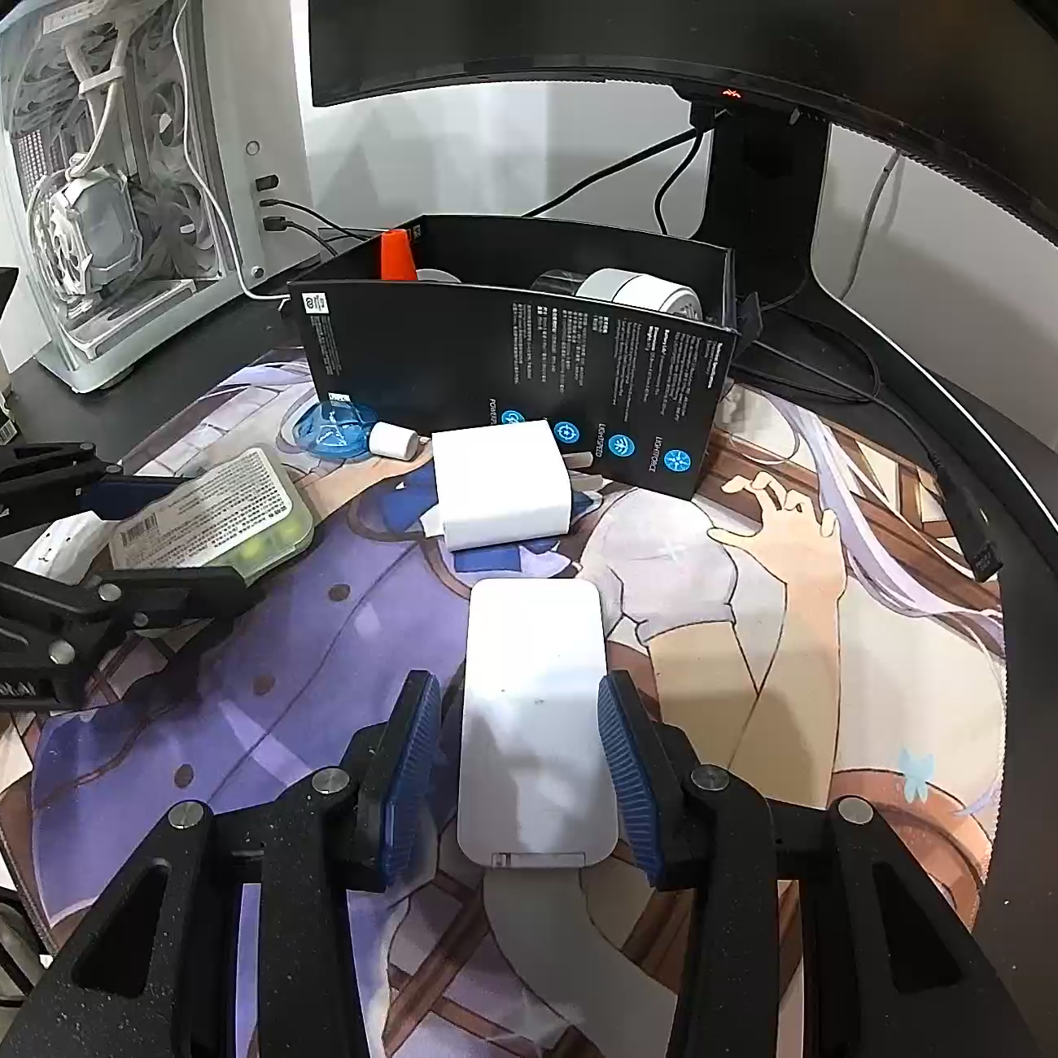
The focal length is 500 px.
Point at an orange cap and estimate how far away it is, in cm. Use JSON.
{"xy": [396, 253], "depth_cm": 16.4}
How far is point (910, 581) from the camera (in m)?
0.160
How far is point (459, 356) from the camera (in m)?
0.173
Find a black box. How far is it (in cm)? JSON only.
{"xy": [519, 358], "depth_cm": 16.5}
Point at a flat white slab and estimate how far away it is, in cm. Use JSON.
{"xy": [535, 716], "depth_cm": 12.8}
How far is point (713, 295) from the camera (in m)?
0.213
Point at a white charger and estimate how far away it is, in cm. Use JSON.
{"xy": [499, 483], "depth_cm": 15.6}
